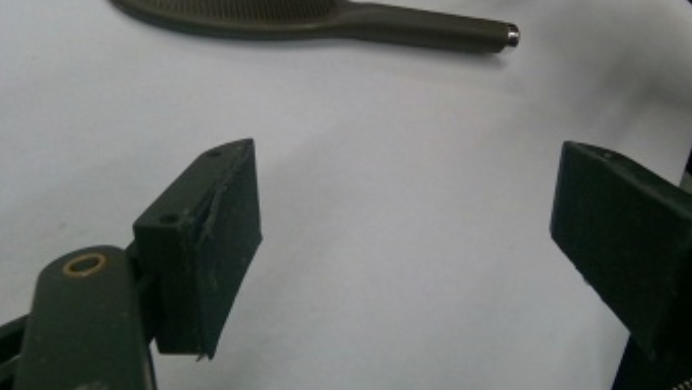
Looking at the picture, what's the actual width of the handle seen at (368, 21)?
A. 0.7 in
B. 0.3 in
A.
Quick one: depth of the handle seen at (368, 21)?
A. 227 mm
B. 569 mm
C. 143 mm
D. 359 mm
A.
